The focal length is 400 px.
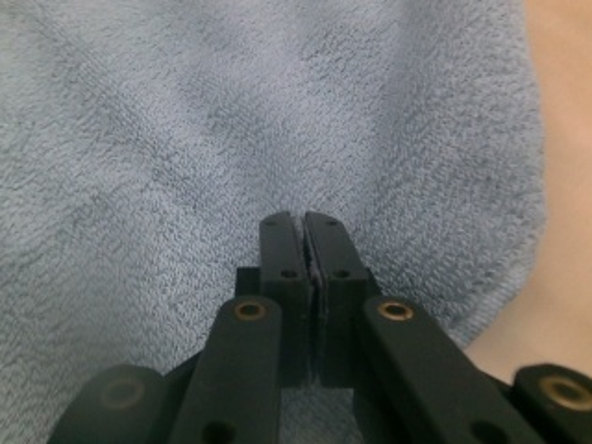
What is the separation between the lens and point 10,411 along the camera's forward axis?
0.09m

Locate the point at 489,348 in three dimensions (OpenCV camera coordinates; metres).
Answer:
(0.045, 0.030, 0.097)

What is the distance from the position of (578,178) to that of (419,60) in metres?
0.07

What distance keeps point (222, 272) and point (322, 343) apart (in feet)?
0.14

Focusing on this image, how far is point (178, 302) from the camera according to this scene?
0.11 m

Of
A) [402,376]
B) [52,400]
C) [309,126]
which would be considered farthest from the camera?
[309,126]

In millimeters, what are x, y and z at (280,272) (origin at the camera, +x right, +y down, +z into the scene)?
(-3, 10, 82)

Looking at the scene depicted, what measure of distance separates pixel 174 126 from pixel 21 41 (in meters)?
0.09

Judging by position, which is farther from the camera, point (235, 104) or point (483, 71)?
point (235, 104)

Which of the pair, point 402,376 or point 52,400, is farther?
point 52,400

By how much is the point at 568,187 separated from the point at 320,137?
83 millimetres

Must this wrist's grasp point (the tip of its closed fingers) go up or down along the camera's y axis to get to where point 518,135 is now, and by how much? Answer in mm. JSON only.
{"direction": "up", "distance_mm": 28}

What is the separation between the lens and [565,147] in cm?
14.6

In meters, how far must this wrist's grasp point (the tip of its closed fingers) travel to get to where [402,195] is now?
0.03

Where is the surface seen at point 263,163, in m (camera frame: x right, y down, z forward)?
(-0.011, -0.020, 0.135)

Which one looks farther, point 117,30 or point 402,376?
point 117,30

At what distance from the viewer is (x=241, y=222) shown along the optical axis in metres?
0.12

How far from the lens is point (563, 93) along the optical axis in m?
0.15

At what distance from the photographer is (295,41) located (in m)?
0.16

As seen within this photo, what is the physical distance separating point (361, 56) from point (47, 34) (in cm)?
13.6

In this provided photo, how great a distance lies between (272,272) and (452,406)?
4.1cm

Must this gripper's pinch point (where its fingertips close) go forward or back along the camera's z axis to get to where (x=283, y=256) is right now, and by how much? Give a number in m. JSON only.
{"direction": "back", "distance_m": 0.025}

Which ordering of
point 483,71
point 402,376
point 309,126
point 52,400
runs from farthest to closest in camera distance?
point 309,126 → point 483,71 → point 52,400 → point 402,376

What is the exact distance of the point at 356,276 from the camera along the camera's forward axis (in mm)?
82

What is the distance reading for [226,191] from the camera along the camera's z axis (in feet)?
0.43

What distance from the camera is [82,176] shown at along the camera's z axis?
0.441 feet

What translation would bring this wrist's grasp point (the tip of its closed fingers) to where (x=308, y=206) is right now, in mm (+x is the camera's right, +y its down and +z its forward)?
(4, -11, 13)
